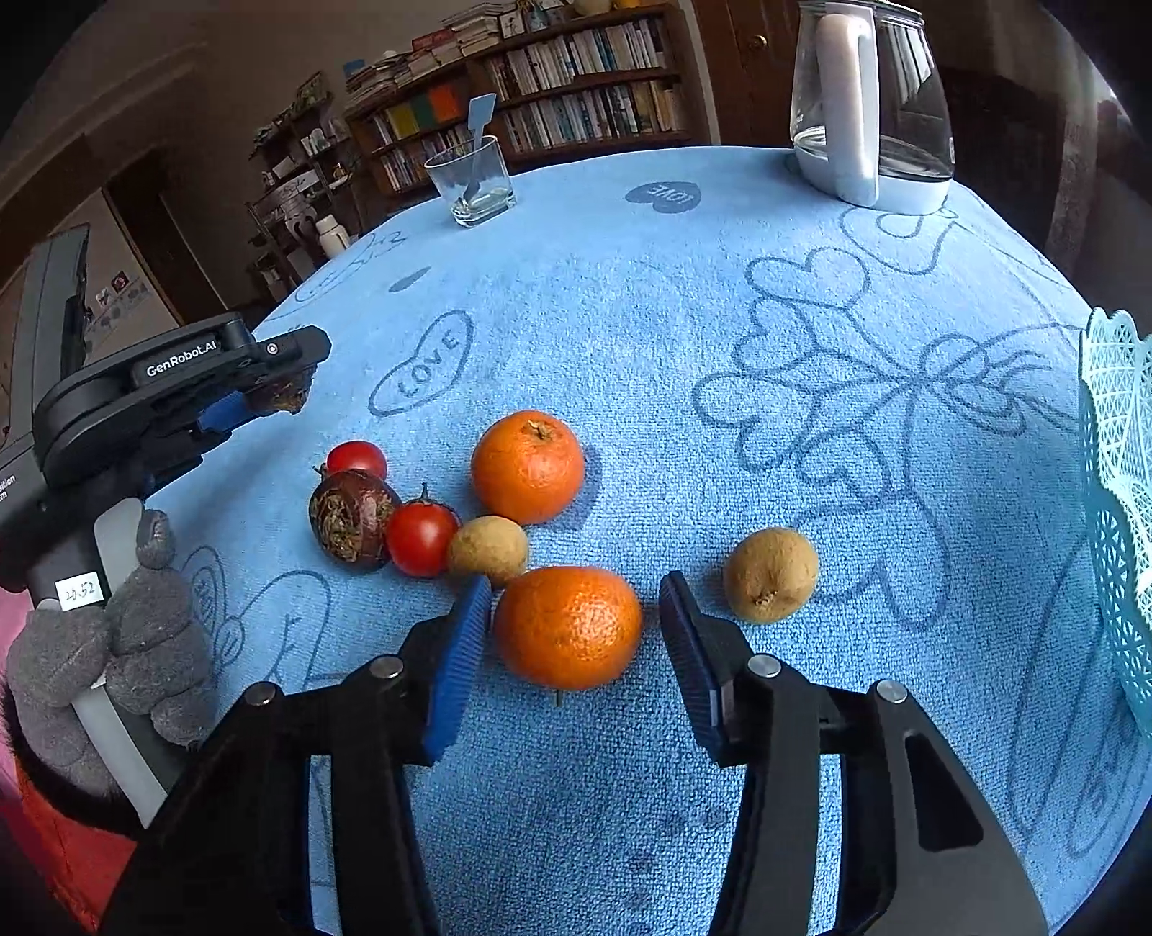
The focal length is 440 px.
Operator: In a camera frame with z pointing forward, is the z-offset from the orange at column 566, row 625 to the dark fruit at column 350, row 505 positive or negative?
Robot: Positive.
Operator: From this camera angle, which side of the orange at column 566, row 625 should you avoid searching to find the dark fruit at column 350, row 505: right or left?
Robot: Right.
Operator: Flicking between left and right images of a stereo camera here, which would appear to jump less: the orange at column 566, row 625 or the dark fruit at column 350, row 505?
Robot: The dark fruit.
Operator: Is it wrong to say the orange at column 566, row 625 isn't to the right of the dark fruit at column 350, row 505?
Robot: Yes.
